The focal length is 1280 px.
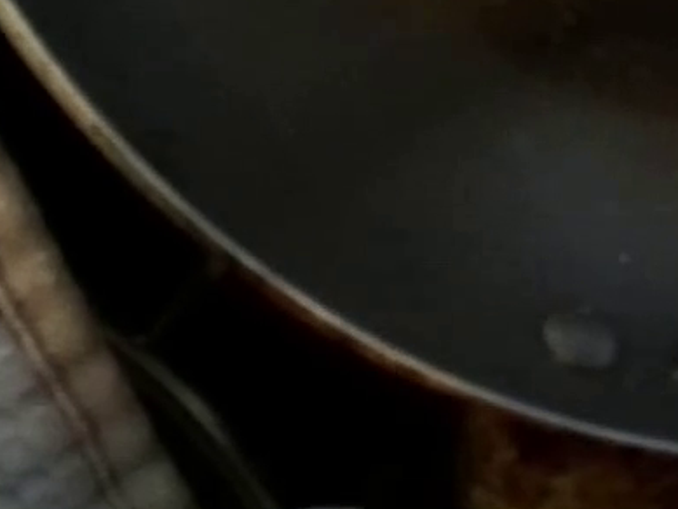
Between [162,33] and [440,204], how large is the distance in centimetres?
3.8

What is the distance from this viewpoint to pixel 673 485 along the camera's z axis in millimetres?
142

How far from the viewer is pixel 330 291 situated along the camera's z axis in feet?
0.447

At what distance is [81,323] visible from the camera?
14.7cm

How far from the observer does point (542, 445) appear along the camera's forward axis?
0.466 feet

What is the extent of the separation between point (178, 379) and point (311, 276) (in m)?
0.038

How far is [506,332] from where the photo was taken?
0.471ft

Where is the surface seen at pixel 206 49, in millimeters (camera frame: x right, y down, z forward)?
(-15, -22, 144)

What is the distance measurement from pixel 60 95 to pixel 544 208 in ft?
0.198

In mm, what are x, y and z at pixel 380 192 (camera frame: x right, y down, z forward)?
(5, -7, 150)

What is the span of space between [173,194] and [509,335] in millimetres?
41

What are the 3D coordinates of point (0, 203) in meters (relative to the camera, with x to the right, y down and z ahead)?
(-0.037, -0.005, 0.140)

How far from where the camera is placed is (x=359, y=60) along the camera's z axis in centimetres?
15.6

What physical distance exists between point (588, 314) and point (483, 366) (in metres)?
0.018

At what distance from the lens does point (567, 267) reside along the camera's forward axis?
153 millimetres

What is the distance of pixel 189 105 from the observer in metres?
0.139

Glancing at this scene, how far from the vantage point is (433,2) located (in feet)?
0.530
